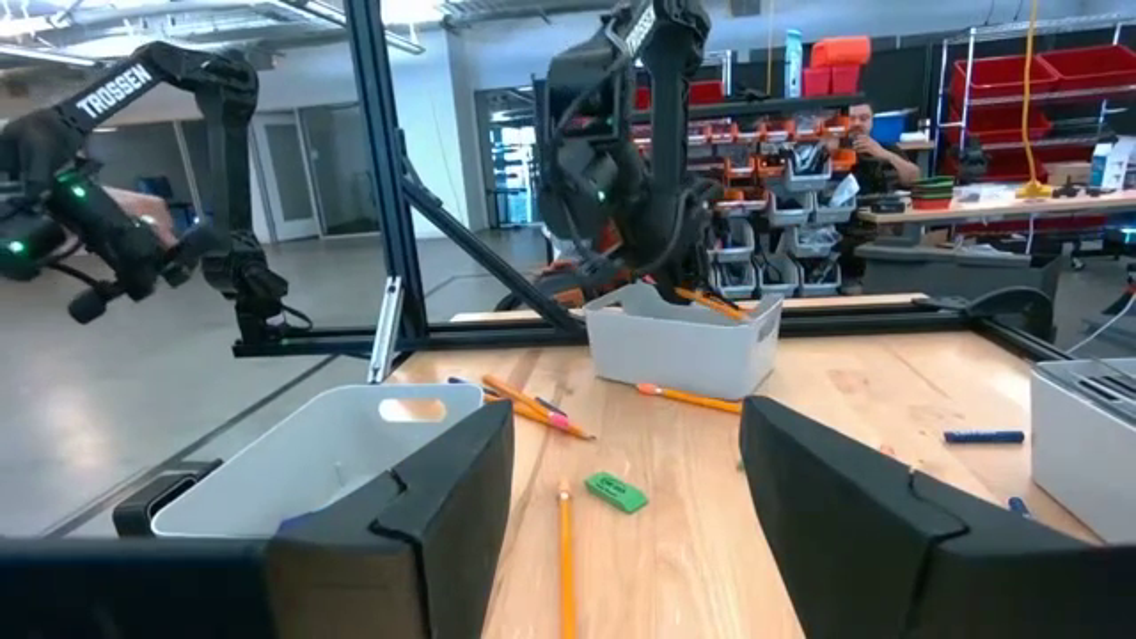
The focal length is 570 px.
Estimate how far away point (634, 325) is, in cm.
59.2
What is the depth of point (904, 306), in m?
0.754
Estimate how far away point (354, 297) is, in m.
3.667
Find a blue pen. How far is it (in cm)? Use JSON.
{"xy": [955, 435], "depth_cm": 46.0}
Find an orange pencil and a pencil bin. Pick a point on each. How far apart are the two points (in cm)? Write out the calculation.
Orange pencil: pixel (648, 389), depth ~ 59.7 cm
Pencil bin: pixel (677, 347), depth ~ 59.0 cm
Offset across the image ~ 5.3 cm
Depth offset = 59.7 - 59.0 = 0.7 cm
Distance = sqrt(offset across the image**2 + depth offset**2) = sqrt(5.3**2 + 0.7**2) = 5.3 cm
